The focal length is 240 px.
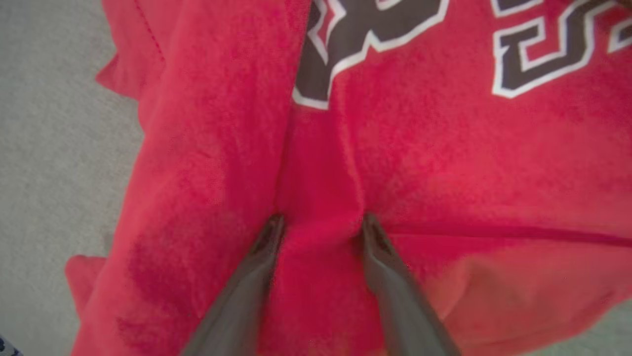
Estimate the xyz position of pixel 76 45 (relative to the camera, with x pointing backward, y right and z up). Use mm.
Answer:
(-103, -106, 58)

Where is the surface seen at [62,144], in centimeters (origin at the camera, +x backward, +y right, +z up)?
(-10.6, -11.5, 1.5)

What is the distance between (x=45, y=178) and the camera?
4.30 inches

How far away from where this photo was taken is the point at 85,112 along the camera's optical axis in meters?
0.103

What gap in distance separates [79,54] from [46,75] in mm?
21

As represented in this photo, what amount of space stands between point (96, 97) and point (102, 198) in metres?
0.044

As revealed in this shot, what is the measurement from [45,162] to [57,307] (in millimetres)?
73

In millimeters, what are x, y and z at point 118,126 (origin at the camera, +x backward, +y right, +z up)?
(-101, -84, 21)

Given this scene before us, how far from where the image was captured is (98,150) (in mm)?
103

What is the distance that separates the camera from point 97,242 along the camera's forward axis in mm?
107

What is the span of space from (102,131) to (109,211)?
3.5cm

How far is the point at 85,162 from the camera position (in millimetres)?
105

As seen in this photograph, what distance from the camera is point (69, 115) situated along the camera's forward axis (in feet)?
0.343

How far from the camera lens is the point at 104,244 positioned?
4.16 inches

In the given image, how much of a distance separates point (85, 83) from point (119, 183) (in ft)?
0.154

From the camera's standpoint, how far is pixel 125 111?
101mm

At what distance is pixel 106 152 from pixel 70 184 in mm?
26

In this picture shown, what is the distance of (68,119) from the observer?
0.344 ft
